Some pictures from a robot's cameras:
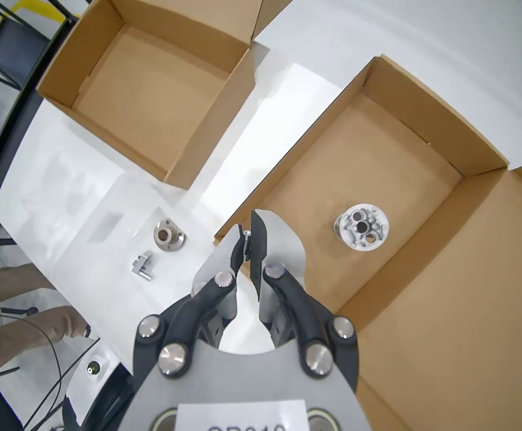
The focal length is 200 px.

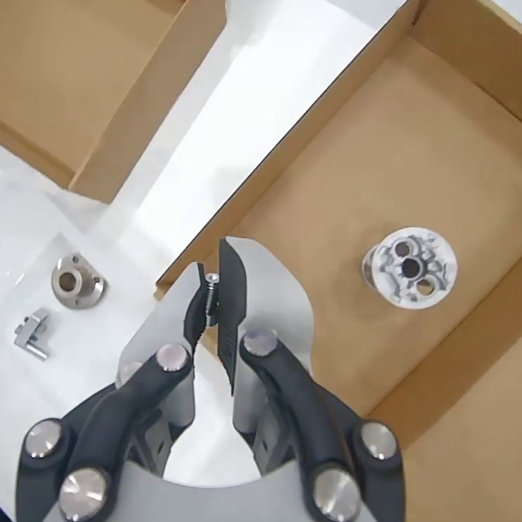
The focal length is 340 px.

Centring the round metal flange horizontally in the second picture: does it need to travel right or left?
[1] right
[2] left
1
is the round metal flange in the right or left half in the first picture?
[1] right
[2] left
2
